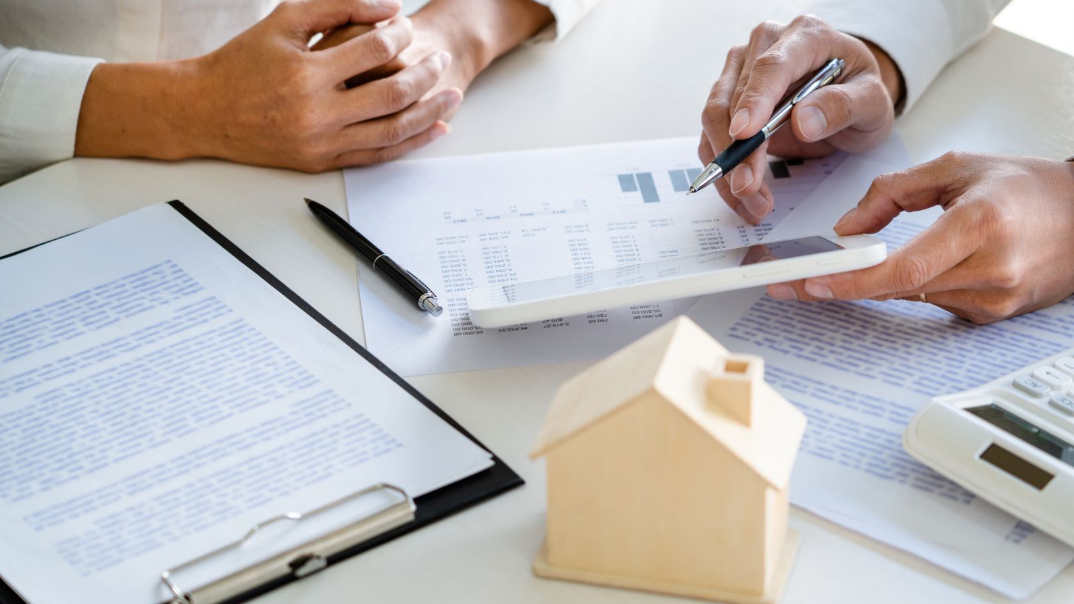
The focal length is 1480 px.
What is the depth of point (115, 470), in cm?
61.1
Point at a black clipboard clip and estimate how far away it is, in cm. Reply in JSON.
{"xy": [287, 558], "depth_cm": 57.9}
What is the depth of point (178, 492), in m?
0.601
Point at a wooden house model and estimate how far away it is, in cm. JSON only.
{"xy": [670, 471], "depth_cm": 55.5}
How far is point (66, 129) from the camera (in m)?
0.818
